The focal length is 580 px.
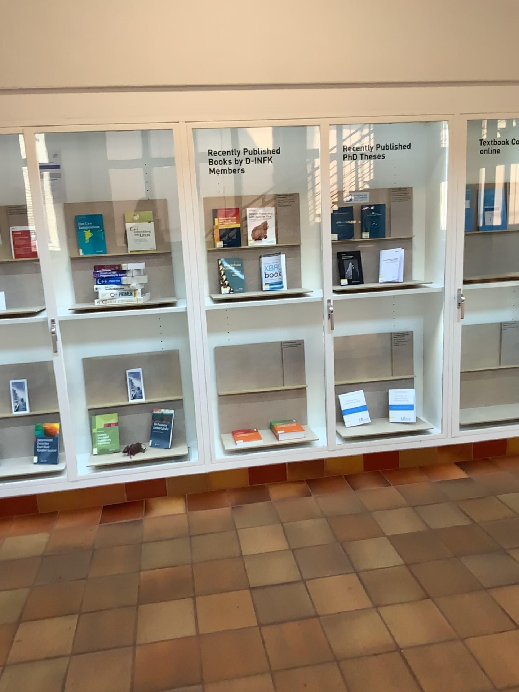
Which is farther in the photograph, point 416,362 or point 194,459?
point 416,362

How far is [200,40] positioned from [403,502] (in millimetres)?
2739

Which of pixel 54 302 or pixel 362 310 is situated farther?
pixel 362 310

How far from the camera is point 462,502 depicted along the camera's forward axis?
3207 mm

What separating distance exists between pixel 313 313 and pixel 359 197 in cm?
81

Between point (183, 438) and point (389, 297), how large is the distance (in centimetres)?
162

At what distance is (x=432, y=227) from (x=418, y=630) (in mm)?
2405

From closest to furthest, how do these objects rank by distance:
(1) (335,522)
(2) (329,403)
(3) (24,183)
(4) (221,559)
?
(4) (221,559) → (1) (335,522) → (3) (24,183) → (2) (329,403)

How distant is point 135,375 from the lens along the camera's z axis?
3705mm

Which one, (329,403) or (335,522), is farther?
(329,403)

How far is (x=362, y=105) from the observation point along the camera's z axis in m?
3.24

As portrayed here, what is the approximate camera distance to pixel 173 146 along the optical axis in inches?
123

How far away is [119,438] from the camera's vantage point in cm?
370

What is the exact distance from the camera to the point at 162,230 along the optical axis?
3.49 meters

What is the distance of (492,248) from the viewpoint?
12.9 ft

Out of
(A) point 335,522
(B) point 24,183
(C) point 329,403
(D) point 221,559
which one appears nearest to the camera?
(D) point 221,559

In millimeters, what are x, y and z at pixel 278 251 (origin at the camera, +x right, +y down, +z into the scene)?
(129, -557, 3684)

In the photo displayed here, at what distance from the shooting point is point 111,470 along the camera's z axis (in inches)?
137

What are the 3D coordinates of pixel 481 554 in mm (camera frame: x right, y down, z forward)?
(1053, 1020, 2719)

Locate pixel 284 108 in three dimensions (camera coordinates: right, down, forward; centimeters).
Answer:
(14, -127, 317)

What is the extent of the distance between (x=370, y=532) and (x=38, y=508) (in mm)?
1900

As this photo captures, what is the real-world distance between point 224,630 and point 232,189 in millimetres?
2462

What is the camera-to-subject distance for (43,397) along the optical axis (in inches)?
141
